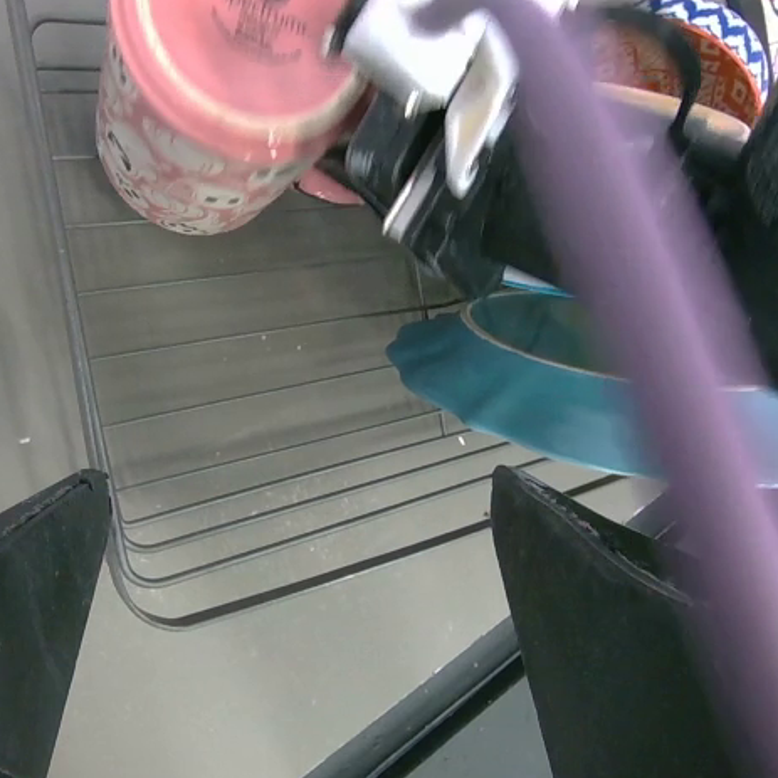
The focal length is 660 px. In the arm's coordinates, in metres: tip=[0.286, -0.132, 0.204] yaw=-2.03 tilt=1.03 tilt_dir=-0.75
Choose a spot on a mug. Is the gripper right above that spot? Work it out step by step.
Mug: at (217, 111)
Spot straight below the gripper: (136, 473)
Error right in the image ≈ -0.006 m, after correcting for the viewing angle (in raw pixels, the point is right of the landing spot)
Error up in the image ≈ 0.110 m
Image right, in the arm's axes = (cos(yaw), sin(yaw)) = (cos(-2.03), sin(-2.03)) = (-0.443, -0.896)
Image up, in the arm's axes = (-sin(yaw), cos(yaw)) = (0.896, -0.443)
Move = error right * image right + error up * image up = -0.006 * (-0.443, -0.896) + 0.110 * (0.896, -0.443) = (0.101, -0.043) m
Goal = tip + move = (0.286, -0.132) + (0.101, -0.043) = (0.387, -0.175) m
Distance to move = sqrt(0.101^2 + (-0.043)^2) = 0.110 m
Lined up (within 0.02 m)? 0.110 >= 0.02, so no
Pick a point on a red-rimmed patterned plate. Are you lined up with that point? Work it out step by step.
Red-rimmed patterned plate: at (721, 78)
Spot straight below the gripper: (136, 473)
Error right in the image ≈ 0.255 m
Error up in the image ≈ 0.192 m
Image right, in the arm's axes = (cos(yaw), sin(yaw)) = (cos(-2.03), sin(-2.03)) = (-0.443, -0.896)
Image up, in the arm's axes = (-sin(yaw), cos(yaw)) = (0.896, -0.443)
Move = error right * image right + error up * image up = 0.255 * (-0.443, -0.896) + 0.192 * (0.896, -0.443) = (0.059, -0.314) m
Goal = tip + move = (0.286, -0.132) + (0.059, -0.314) = (0.345, -0.446) m
Distance to move = sqrt(0.059^2 + (-0.314)^2) = 0.319 m
Lined up (within 0.02 m)? 0.319 >= 0.02, so no
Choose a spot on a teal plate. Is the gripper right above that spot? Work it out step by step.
Teal plate: at (587, 389)
Spot straight below the gripper: (136, 473)
Error right in the image ≈ 0.143 m
Error up in the image ≈ 0.033 m
Image right, in the arm's axes = (cos(yaw), sin(yaw)) = (cos(-2.03), sin(-2.03)) = (-0.443, -0.896)
Image up, in the arm's axes = (-sin(yaw), cos(yaw)) = (0.896, -0.443)
Move = error right * image right + error up * image up = 0.143 * (-0.443, -0.896) + 0.033 * (0.896, -0.443) = (-0.034, -0.143) m
Goal = tip + move = (0.286, -0.132) + (-0.034, -0.143) = (0.252, -0.275) m
Distance to move = sqrt((-0.034)^2 + (-0.143)^2) = 0.147 m
Lined up (within 0.02 m)? 0.147 >= 0.02, so no
